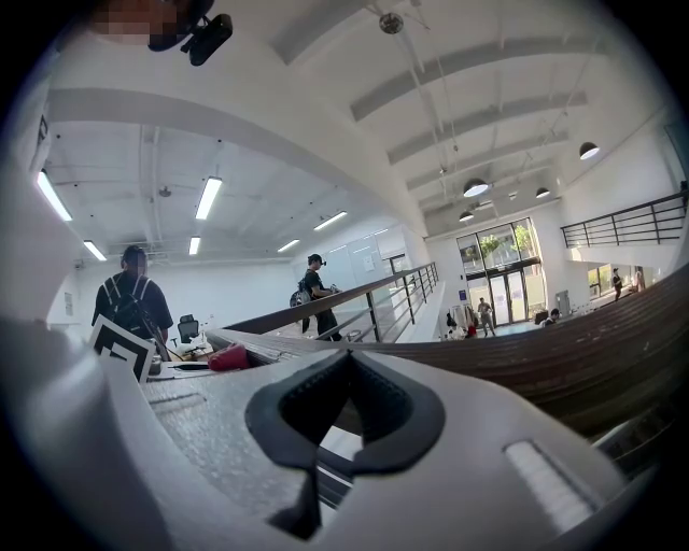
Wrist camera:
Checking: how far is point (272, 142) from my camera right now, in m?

approximately 0.90 metres

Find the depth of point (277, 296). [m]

approximately 5.96 metres

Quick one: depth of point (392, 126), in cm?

approximately 246 centimetres

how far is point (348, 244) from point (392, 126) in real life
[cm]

approximately 359 centimetres

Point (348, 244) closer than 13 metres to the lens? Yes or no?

yes

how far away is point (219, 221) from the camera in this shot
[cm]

approximately 380 centimetres

